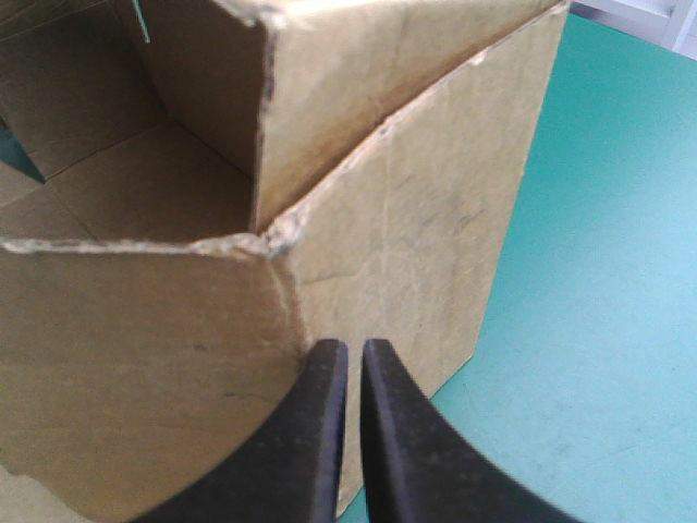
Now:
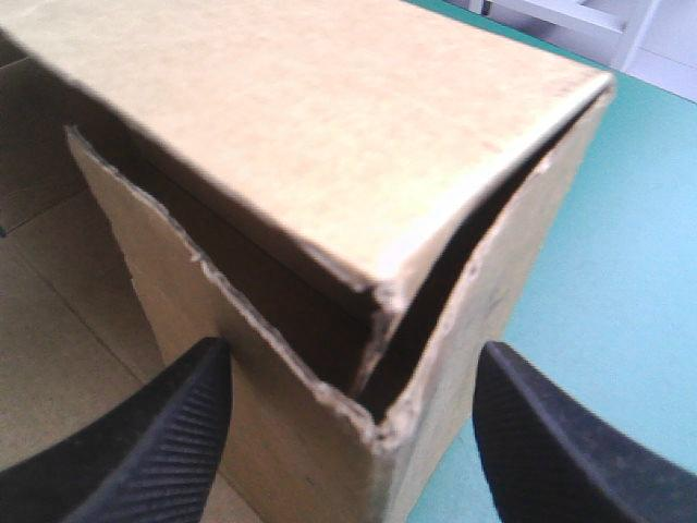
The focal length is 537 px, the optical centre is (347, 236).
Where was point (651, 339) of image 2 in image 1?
[669, 305]
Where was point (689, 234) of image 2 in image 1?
out of view
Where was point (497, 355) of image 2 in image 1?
on the gripper
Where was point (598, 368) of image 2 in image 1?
[610, 330]
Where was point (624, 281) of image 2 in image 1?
[646, 248]
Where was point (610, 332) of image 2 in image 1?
[626, 297]
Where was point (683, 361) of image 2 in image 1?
out of view
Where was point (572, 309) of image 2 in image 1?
[589, 273]
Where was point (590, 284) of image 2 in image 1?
[610, 250]
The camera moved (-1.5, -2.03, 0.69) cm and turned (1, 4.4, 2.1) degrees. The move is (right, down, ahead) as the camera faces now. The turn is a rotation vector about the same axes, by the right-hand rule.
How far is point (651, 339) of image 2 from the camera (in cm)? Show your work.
Same point in image 1: (669, 305)
Lens distortion: small
Corrected for the turn = (669, 305) rotated by (-1, -4.4, -2.1) degrees = (618, 301)
Disparity in y = 301 - 339 = -38 px
Pixels from centre = 301 - 236 = 65 px
Depth = (focal length · move down - pixels from centre · move ahead) / disparity = (537 · (-2.03) - 65 · 0.69) / (-38) = (-1090.11 - 44.85) / (-38) = -1134.96 / (-38) = 29.9 cm
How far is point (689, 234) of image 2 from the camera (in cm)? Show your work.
Same point in image 1: out of view, so can't triangulate
Depth ≈ 35.5 cm
